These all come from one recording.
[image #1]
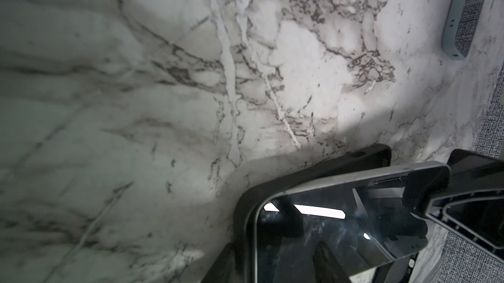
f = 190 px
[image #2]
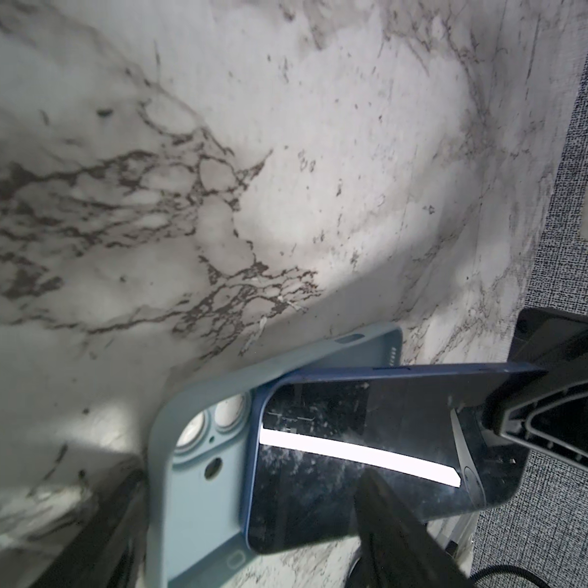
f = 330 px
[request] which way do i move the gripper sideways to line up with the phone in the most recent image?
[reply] right
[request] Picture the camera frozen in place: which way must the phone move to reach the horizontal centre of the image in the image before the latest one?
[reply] left
